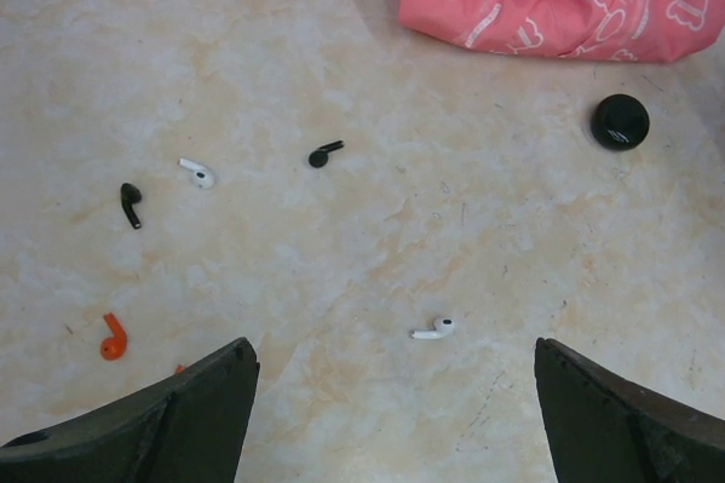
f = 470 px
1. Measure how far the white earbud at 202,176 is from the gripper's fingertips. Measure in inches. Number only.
10.5
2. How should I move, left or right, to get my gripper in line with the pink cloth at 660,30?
right
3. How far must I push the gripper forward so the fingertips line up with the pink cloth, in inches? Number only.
13.5
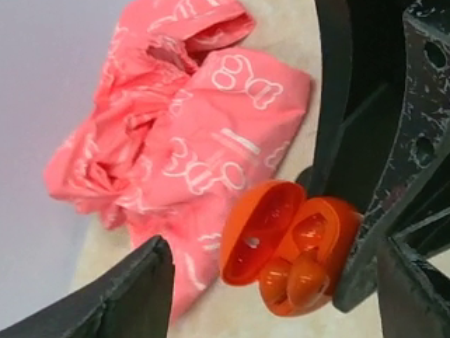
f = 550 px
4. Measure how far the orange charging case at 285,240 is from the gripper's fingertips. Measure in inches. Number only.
2.1
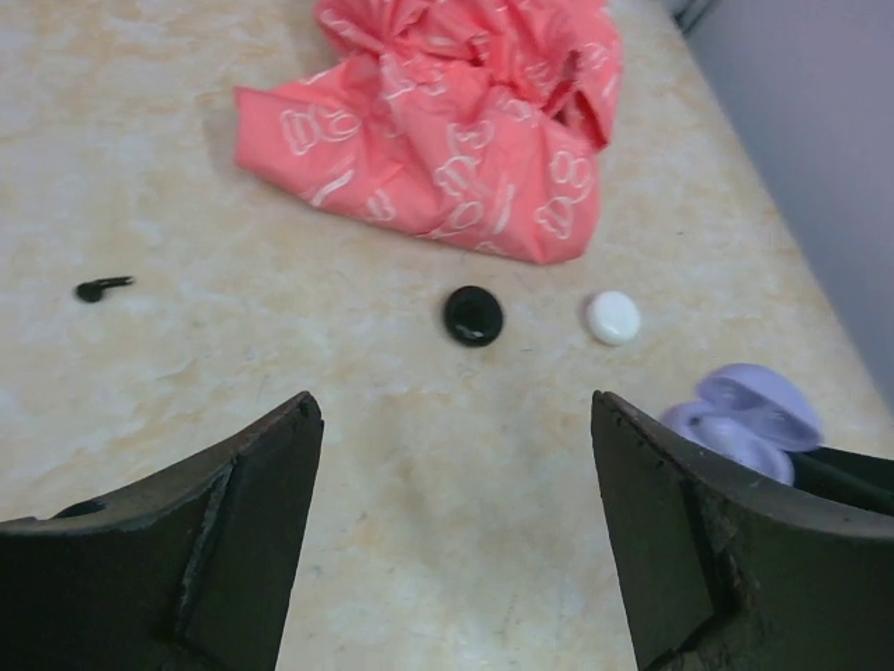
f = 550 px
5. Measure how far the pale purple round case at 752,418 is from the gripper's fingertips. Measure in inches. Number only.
4.5
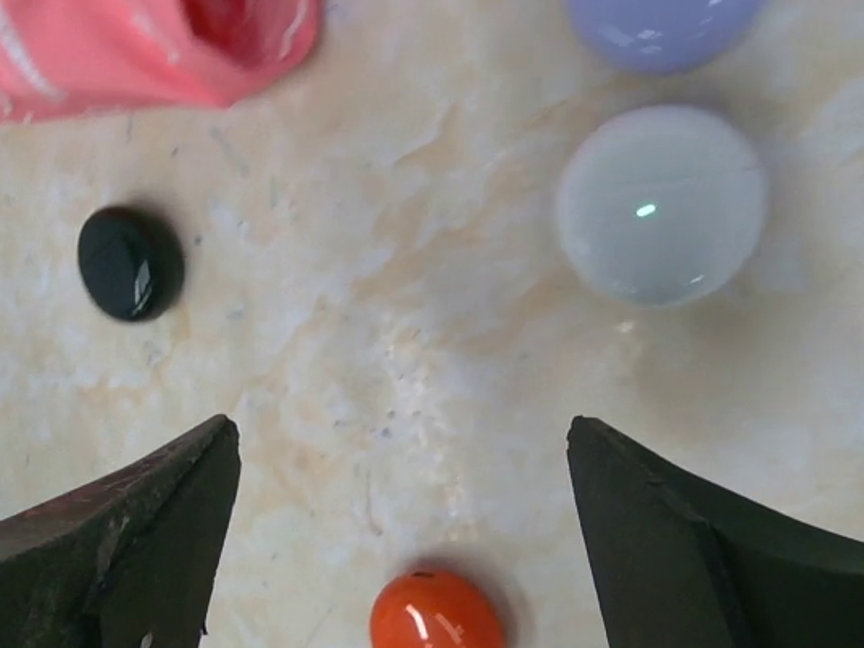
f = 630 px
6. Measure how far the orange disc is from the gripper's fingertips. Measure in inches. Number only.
3.8
